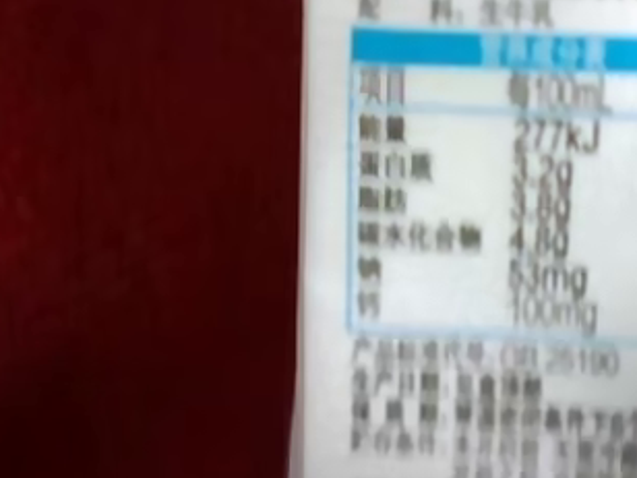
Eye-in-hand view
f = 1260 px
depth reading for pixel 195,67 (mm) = 166
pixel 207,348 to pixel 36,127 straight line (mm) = 37
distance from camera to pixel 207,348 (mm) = 175
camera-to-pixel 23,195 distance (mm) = 172
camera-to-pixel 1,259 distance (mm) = 175
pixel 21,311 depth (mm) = 176
